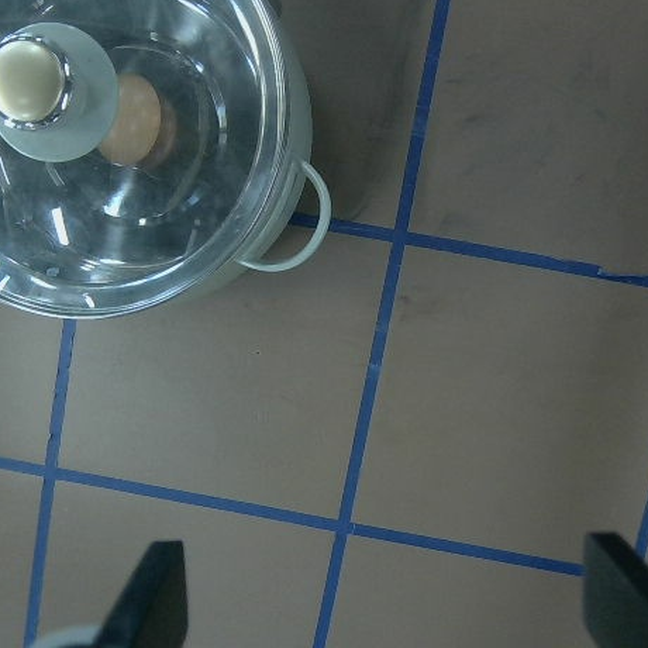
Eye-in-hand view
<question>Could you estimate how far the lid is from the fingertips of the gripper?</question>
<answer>From the end effector fingertips to the lid it is 261 millimetres.</answer>
